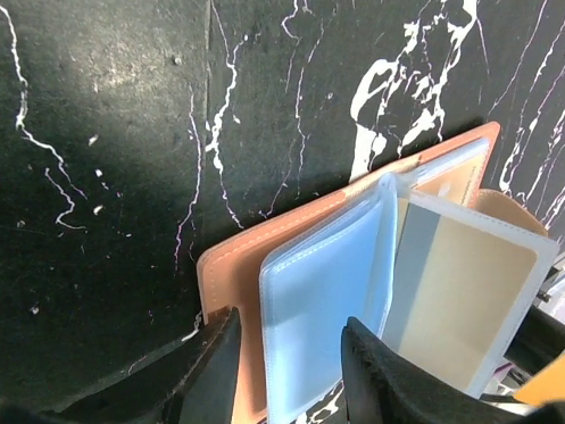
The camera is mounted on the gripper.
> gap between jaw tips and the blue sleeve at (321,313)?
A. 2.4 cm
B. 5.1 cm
A
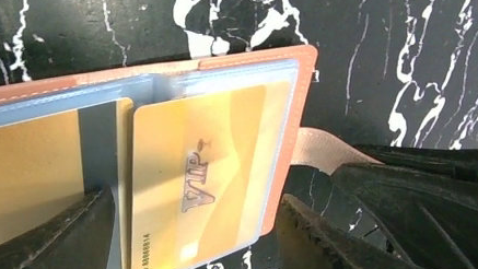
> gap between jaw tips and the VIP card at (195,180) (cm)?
1.8 cm
